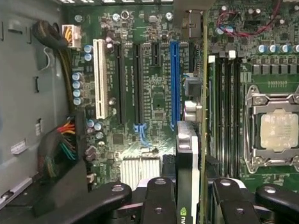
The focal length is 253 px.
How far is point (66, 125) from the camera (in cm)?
25.6
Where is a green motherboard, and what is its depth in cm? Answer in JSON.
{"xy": [146, 87], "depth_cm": 28.5}
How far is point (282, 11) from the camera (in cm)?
27.9
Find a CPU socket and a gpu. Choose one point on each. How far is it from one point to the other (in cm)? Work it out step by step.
CPU socket: pixel (278, 128), depth ≈ 28.3 cm
Gpu: pixel (187, 141), depth ≈ 13.1 cm
Difference in the image plane ≈ 11.1 cm
Depth difference = 28.3 − 13.1 = 15.2 cm
Straight-line distance = √(difference in the image plane² + depth difference²) = √(11.1² + 15.2²) = 18.8 cm
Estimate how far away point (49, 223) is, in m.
0.076
